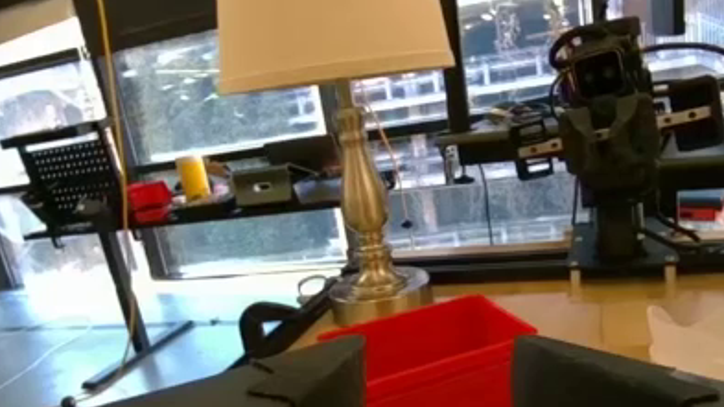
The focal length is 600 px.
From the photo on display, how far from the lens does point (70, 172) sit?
2.20m

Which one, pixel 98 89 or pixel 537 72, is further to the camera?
pixel 98 89

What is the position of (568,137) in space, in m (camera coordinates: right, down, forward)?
(0.194, -0.061, 0.559)

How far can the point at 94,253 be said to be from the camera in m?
3.64

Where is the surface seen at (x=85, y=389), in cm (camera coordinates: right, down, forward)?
(-110.8, 74.9, 237.3)

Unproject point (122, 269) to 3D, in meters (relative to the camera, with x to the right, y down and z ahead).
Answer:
(-1.004, 0.283, 2.532)

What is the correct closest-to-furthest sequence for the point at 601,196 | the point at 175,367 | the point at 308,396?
1. the point at 308,396
2. the point at 601,196
3. the point at 175,367

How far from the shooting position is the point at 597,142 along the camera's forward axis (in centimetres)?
53.7

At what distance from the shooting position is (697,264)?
0.67 metres

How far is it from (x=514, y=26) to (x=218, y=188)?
1669 millimetres

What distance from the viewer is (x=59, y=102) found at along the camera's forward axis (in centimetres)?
373.5

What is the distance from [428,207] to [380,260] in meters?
2.40

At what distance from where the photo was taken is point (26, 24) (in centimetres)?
365.6

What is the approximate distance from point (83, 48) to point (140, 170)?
2.460 ft

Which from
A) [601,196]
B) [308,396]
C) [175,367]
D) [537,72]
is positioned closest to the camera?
[308,396]

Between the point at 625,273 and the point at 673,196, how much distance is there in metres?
0.43

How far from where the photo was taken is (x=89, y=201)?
2.19 m

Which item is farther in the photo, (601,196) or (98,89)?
(98,89)

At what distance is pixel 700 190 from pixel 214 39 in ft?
9.68

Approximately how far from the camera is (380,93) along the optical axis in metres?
3.25

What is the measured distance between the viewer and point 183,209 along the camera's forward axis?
2194 mm

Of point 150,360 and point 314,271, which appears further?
point 314,271

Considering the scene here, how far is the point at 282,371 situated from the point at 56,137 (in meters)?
2.36
